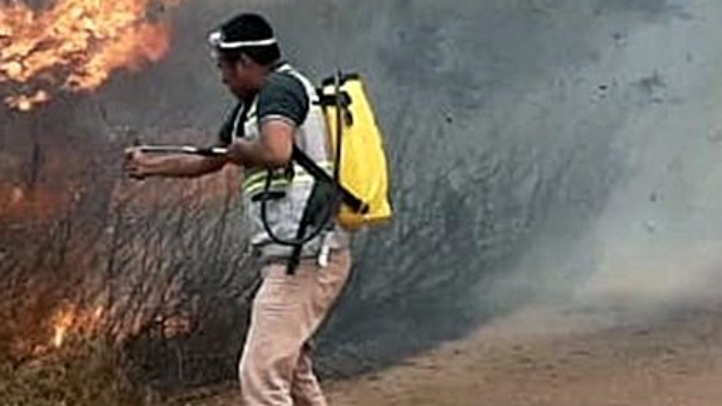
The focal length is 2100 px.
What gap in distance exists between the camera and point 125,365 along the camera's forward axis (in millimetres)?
8144

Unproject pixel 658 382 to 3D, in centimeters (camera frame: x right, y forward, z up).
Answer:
(130, 917, -78)

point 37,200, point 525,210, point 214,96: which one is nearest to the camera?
point 37,200

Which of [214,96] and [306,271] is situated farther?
[214,96]

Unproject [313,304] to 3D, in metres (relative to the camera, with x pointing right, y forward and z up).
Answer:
(-0.15, 6.51, -0.32)

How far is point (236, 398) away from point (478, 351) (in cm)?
200

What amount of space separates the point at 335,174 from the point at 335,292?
382 mm

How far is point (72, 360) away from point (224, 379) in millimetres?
1059

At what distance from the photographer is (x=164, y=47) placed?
32.9ft

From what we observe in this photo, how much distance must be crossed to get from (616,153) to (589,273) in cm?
202

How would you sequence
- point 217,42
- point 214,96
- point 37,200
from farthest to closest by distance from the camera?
point 214,96, point 37,200, point 217,42

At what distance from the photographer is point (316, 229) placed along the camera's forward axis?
6460 mm

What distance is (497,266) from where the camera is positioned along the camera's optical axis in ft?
40.1

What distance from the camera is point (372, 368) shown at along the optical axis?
968cm

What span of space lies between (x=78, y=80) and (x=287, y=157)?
3076mm

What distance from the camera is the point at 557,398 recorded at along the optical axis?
347 inches

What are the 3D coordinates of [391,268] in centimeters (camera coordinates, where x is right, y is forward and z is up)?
(15, 1062, -33)

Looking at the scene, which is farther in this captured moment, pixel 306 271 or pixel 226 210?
pixel 226 210

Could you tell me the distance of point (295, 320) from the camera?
6.47 m

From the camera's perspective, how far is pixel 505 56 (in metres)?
14.0

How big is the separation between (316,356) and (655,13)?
258 inches

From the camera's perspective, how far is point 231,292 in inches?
339

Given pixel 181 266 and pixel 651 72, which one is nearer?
pixel 181 266
